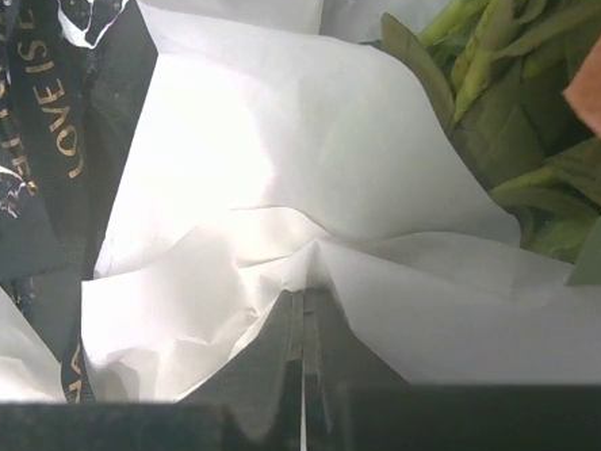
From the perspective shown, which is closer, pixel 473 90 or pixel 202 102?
pixel 473 90

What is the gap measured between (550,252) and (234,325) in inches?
3.01

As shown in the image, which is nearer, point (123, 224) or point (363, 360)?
point (363, 360)

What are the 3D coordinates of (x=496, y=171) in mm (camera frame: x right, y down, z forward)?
(38, -10, 113)

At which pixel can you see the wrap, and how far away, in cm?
[282,153], 12.9 cm

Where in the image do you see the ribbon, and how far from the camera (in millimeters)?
[45,84], 196 millimeters

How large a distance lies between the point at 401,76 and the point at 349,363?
5.6 cm

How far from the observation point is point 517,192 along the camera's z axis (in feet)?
0.363

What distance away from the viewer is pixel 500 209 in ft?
0.375

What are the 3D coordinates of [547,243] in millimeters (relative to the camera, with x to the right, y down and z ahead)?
(48, 3, 113)

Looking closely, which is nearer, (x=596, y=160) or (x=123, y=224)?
(x=596, y=160)

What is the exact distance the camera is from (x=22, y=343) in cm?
22.2

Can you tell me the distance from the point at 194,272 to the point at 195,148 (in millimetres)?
30

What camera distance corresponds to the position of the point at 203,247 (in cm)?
14.4

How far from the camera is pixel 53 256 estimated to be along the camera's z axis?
0.212 m

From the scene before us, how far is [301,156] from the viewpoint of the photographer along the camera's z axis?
12.6 centimetres

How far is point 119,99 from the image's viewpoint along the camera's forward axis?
0.186m

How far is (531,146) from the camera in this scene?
110 mm

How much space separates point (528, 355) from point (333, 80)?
0.065 m
